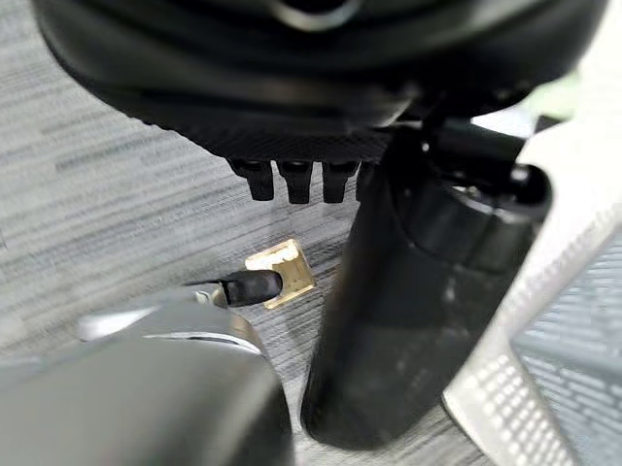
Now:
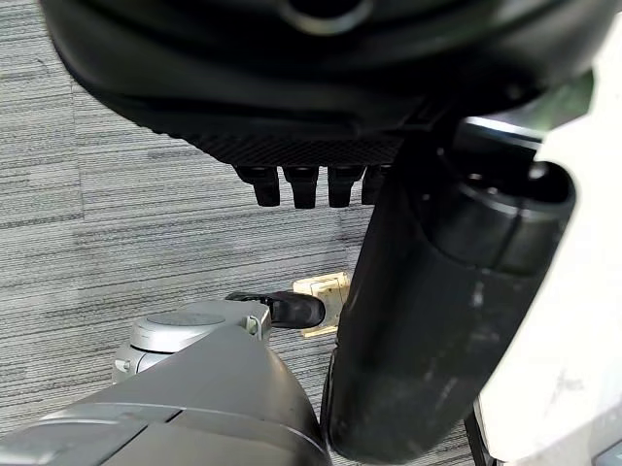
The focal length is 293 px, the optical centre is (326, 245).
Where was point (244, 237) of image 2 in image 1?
[182, 227]
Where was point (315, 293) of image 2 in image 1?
[269, 266]
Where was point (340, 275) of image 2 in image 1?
[290, 242]
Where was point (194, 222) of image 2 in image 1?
[125, 224]
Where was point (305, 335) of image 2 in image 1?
[269, 306]
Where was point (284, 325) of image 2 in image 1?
[244, 303]
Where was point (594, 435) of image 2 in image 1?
[506, 320]
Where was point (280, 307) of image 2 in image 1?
[235, 286]
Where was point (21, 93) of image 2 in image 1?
out of view
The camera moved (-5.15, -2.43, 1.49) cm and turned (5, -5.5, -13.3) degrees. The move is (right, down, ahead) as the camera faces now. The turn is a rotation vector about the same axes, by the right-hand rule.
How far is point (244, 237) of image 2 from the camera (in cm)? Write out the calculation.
In image 1: (182, 227)
Lens distortion: small
With the camera's turn undone = (182, 227) rotated by (-5, 5.5, 13.3) degrees = (221, 225)
Parallax in x = 221 - 244 = -23 px
Pixels from centre = 221 - 326 = -105 px
Depth = (focal length * move right - pixels from centre * move ahead) / parallax = (293 * (-5.15) - (-105) * 1.49) / (-23) = (-1508.95 - (-156.45)) / (-23) = -1352.5 / (-23) = 58.8 cm
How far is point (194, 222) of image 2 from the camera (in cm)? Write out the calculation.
In image 1: (125, 224)
Lens distortion: small
With the camera's turn undone = (125, 224) rotated by (-5, 5.5, 13.3) degrees = (172, 210)
Parallax in x = 172 - 194 = -22 px
Pixels from centre = 172 - 326 = -154 px
Depth = (focal length * move right - pixels from centre * move ahead) / parallax = (293 * (-5.15) - (-154) * 1.49) / (-22) = (-1508.95 - (-229.46)) / (-22) = -1279.49 / (-22) = 58.2 cm
